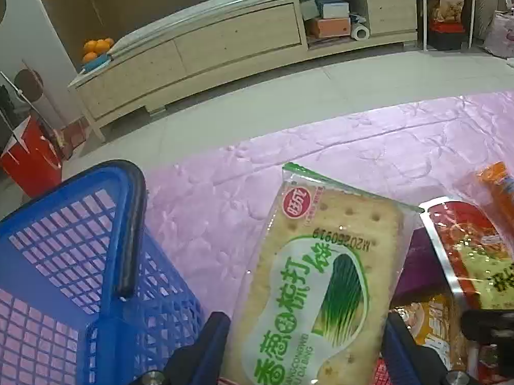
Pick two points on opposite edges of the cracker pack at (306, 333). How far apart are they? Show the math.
Physical span ≈ 5.5 cm
Endpoints: (234, 312), (378, 354)
Span in pixels = √((378 − 234)² + (354 − 312)²) = 150 px
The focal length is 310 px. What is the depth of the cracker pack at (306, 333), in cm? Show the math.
Distance from the camera = focal length × physical span ÷ span in pixels = 310 × 5.5 ÷ 150 = 11.4 cm
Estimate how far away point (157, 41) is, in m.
1.048
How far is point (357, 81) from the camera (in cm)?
119.0
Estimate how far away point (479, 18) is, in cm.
116.4
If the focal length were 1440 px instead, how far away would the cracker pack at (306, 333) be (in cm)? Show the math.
Distance from the camera = focal length × physical span ÷ span in pixels = 1440 × 5.5 ÷ 150 = 52.8 cm
